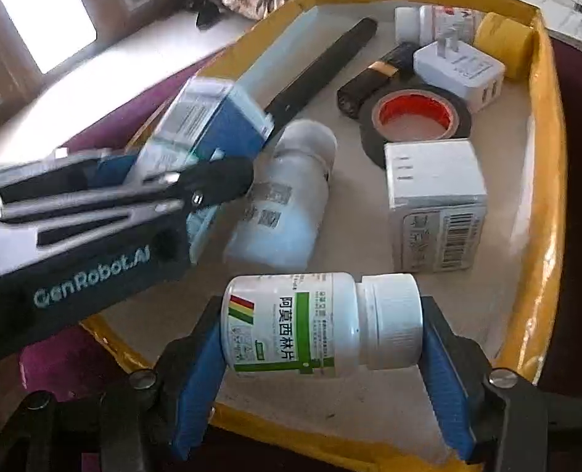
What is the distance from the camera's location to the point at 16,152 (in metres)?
1.930

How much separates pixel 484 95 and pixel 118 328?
235 mm

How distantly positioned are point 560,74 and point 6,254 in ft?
1.044

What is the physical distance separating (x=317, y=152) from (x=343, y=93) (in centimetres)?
6.1

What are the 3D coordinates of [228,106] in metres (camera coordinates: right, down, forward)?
(-0.028, -0.056, 0.156)

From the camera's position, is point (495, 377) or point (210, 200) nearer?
point (495, 377)

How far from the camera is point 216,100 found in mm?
154

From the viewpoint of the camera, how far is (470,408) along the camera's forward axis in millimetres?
69

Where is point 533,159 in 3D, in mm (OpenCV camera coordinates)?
(121, -37, 159)

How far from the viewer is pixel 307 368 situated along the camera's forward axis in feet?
0.344

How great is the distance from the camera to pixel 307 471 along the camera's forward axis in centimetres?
12.2

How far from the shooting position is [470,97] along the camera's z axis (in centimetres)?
18.4

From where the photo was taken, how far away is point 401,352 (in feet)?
0.334

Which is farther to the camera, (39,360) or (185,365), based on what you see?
(39,360)

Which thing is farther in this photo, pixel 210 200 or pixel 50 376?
pixel 50 376

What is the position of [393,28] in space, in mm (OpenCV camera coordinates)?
(76, -158, 250)

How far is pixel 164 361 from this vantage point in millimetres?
91

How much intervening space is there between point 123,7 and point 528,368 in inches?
123.47

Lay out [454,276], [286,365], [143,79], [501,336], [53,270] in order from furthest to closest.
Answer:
[143,79] → [454,276] → [501,336] → [286,365] → [53,270]

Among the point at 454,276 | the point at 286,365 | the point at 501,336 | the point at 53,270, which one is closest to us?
the point at 53,270

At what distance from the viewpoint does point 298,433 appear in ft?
0.334

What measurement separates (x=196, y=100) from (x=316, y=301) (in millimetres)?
107
